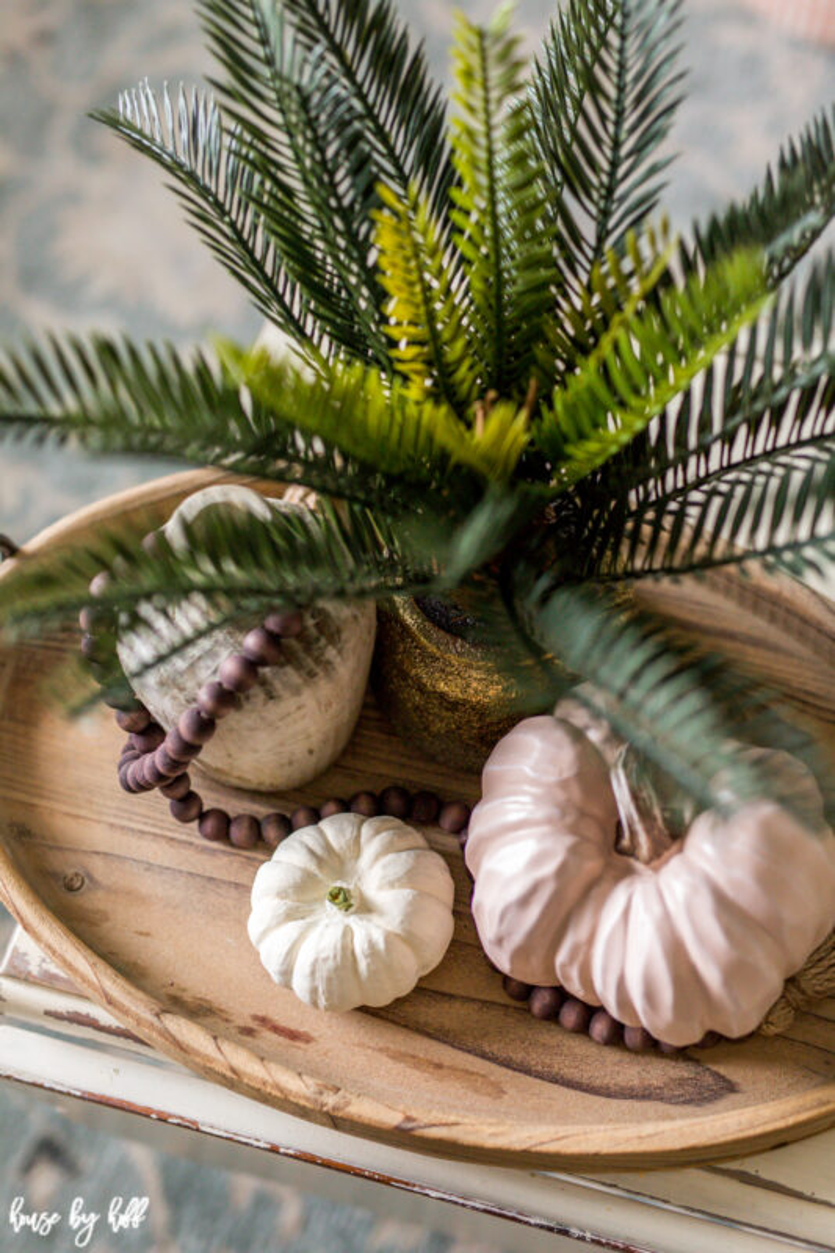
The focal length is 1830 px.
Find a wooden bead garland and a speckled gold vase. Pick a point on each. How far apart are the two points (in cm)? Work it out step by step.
Wooden bead garland: pixel (245, 829), depth ≈ 80.1 cm
Speckled gold vase: pixel (439, 688), depth ≈ 77.5 cm
Gap in the image plane ≈ 10.5 cm
Depth gap = 80.1 - 77.5 = 2.6 cm
Straight-line distance = sqrt(gap in the image plane^2 + depth gap^2) = sqrt(10.5^2 + 2.6^2) = 10.8 cm
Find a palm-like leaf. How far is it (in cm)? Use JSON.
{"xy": [386, 422], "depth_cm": 64.6}
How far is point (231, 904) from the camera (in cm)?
79.6
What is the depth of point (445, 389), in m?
0.691
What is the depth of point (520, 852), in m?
0.725
